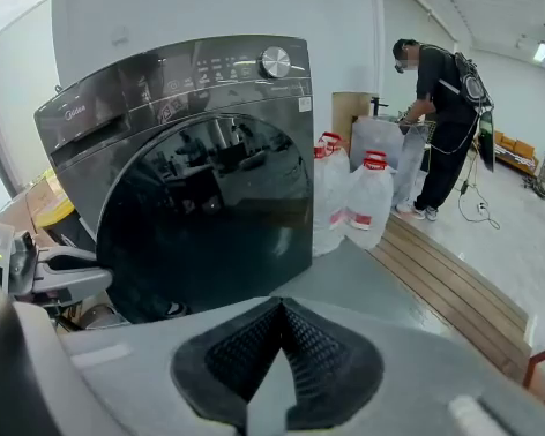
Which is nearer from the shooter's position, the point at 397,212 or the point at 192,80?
the point at 192,80

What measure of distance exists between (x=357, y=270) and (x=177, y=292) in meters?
0.727

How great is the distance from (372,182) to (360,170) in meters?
0.086

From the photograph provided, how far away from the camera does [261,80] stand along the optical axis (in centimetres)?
28.9

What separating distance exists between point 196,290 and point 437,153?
5.392 ft

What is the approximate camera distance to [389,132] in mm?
1046

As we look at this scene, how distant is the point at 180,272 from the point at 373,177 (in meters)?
0.848

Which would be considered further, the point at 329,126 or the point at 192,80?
the point at 329,126

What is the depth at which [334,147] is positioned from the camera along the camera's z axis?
0.626 meters

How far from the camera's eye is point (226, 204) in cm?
40.6

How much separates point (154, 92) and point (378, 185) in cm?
86.0

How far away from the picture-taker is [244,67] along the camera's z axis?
26.3cm

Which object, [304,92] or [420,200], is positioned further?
[420,200]

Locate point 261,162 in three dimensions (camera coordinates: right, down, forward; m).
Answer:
(-0.026, -0.130, 0.390)

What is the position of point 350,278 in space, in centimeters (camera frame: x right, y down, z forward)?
(34.4, 27.3, 70.9)

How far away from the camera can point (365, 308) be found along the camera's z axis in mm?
593

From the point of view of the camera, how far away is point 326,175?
61.2 cm

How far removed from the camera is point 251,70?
0.890ft

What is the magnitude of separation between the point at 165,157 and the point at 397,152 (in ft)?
4.628

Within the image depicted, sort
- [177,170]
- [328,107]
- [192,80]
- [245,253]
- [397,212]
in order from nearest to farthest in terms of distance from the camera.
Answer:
[192,80] → [177,170] → [245,253] → [328,107] → [397,212]

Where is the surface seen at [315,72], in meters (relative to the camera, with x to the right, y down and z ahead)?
(0.297, -1.048, 0.990)

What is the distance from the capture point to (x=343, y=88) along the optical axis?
114.8 centimetres

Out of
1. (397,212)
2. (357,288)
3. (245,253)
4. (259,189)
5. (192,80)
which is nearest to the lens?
(192,80)
